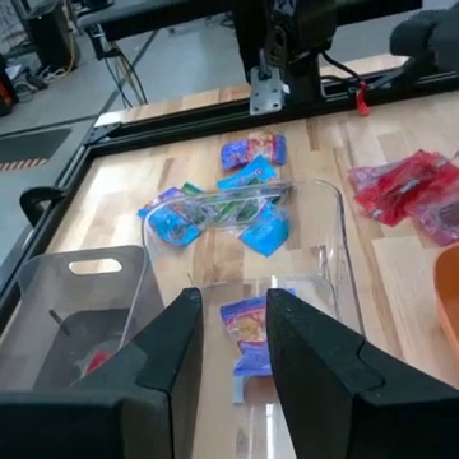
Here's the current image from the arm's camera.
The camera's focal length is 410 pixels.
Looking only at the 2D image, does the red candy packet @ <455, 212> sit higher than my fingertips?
Yes.

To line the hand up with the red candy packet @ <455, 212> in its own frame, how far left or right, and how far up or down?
It's 24.6 centimeters right and 6.4 centimeters down in the gripper's frame.

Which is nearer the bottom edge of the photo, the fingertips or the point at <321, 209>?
The fingertips are closer to the bottom edge than the point at <321, 209>.

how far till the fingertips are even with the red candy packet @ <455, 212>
Around 29.6 centimeters to go.

